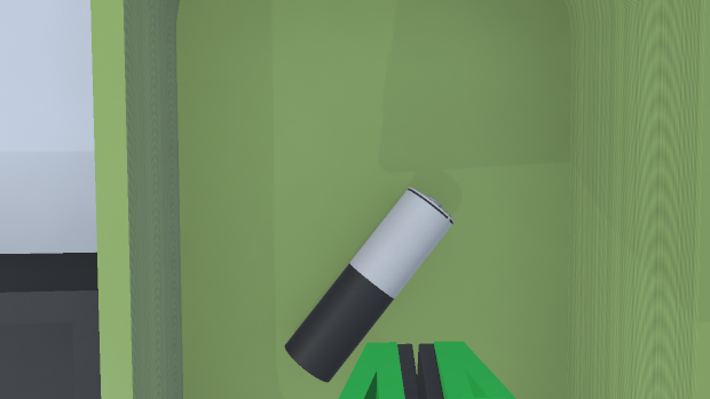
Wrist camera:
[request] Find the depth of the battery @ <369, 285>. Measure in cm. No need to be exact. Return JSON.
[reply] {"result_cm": 20}
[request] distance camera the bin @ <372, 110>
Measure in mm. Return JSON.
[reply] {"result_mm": 212}
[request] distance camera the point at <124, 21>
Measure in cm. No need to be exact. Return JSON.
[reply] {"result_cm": 14}
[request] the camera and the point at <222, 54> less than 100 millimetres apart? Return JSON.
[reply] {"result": false}
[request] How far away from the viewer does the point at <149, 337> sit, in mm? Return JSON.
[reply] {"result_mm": 158}
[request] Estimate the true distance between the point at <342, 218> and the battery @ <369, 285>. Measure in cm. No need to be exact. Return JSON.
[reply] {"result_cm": 3}
